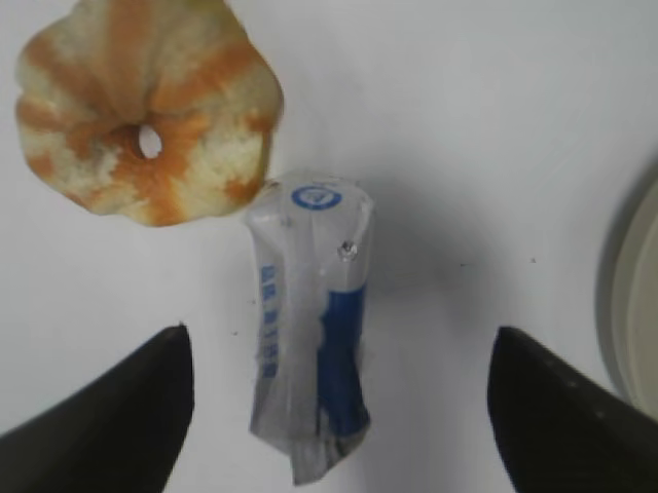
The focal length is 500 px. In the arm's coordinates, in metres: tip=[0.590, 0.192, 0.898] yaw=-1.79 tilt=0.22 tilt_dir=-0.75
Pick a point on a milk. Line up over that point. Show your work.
Milk: pixel (314, 329)
Where the gripper would land: (334, 346)
Gap right in the picture ≈ -0.005 m
Gap up in the picture ≈ 0.005 m
Picture right, in the arm's axes = (cos(yaw), sin(yaw)) = (cos(-1.79), sin(-1.79)) = (-0.217, -0.976)
Picture up, in the arm's axes = (-sin(yaw), cos(yaw)) = (0.976, -0.217)
Move = gap right · picture right + gap up · picture up = -0.005 · (-0.217, -0.976) + 0.005 · (0.976, -0.217) = (0.006, 0.004) m
New position = tip + move = (0.590, 0.192) + (0.006, 0.004) = (0.596, 0.196) m
Length of the move = √(0.006² + 0.004²) = 0.007 m
Lined up before the move (within 0.02 m)? 0.007 < 0.02, so yes
